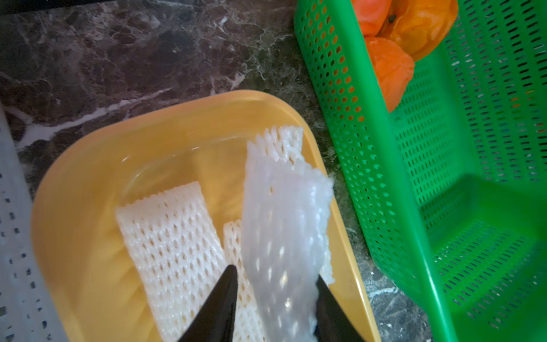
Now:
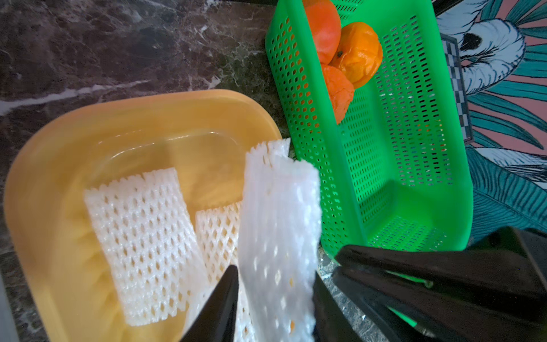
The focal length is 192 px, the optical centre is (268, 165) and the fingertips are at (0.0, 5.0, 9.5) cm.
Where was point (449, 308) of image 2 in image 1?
out of view
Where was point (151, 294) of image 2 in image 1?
[180, 315]
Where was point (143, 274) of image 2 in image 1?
[172, 294]
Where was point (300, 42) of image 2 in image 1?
[335, 15]
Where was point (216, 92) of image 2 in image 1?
[237, 93]
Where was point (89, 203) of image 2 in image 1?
[120, 220]
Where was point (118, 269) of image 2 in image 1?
[149, 286]
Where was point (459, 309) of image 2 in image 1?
out of view
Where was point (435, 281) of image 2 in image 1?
out of view
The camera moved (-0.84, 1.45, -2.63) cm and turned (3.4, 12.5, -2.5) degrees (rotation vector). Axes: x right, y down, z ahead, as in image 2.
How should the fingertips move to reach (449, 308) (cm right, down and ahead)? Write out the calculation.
Same point in image 1: out of view, so can't triangulate
Depth by eye: about 7.9 cm
Right of the camera: about 7.5 cm
Down from the camera: about 5.5 cm
From the fingertips = (right, down, depth) - fingertips = (7.5, 5.5, 7.9) - (0.0, 5.0, 9.5) = (7.5, 0.5, -1.6) cm
Between the fingers? no
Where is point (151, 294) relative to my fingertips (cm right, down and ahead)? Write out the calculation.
Same point in image 1: (180, 315)
Lens distortion: small
With the camera's turn undone = (180, 315) rotated by (-3.4, -12.5, 2.5) degrees = (107, 353)
Shift in y = 353 - 294 = 59 px
Pixels from centre = 353 - 165 = 188 px
Depth = (focal length * move down - pixels from centre * move ahead) / shift = (192 * 1.45 - 188 * (-2.63)) / 59 = (278.4 - (-494.44)) / 59 = 772.84 / 59 = 13.1 cm
Right of the camera: about -8.0 cm
Down from the camera: about 8.3 cm
From the fingertips = (right, down, depth) - fingertips = (-8.0, 8.3, 13.1) - (0.0, 5.0, 9.5) = (-8.0, 3.3, 3.6) cm
Between the fingers? no
